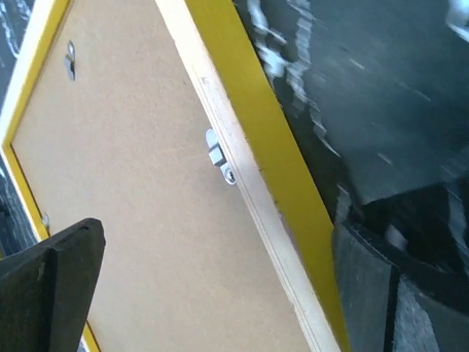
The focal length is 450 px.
On which side, left or right, of the fingers is the brown backing board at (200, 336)?
A. left B. right
Answer: A
If the hand keeps moving straight where it points, how far until the fingertips are level with the brown backing board?
Answer: 1.0 centimetres.
